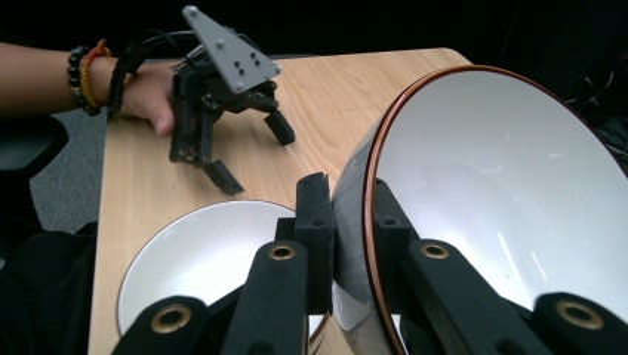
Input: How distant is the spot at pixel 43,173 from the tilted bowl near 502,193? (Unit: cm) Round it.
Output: About 137 centimeters
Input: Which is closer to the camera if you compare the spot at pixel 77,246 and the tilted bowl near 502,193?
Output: The tilted bowl near 502,193
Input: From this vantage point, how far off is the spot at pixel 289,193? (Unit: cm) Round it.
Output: About 34 centimeters
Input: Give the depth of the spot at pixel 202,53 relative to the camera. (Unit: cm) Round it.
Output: About 28 centimeters
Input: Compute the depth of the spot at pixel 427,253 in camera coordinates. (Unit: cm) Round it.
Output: About 6 centimeters
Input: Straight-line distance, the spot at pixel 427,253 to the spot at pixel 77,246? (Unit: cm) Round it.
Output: About 38 centimeters
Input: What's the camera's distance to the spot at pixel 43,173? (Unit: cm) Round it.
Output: About 108 centimeters
